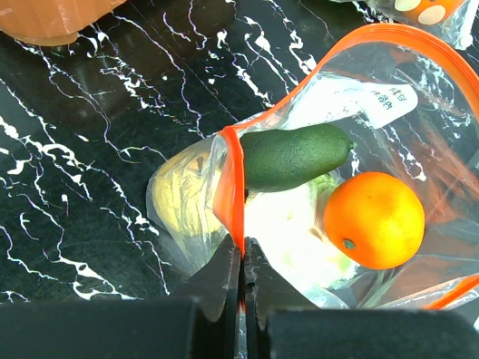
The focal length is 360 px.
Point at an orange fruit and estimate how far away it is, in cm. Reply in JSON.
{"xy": [374, 219], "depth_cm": 24.6}
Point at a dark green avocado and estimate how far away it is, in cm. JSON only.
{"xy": [297, 156], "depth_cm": 25.5}
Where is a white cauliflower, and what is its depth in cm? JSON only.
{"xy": [290, 232], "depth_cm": 29.5}
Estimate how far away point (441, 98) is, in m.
0.182
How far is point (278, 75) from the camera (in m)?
0.402
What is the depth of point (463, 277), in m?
0.185
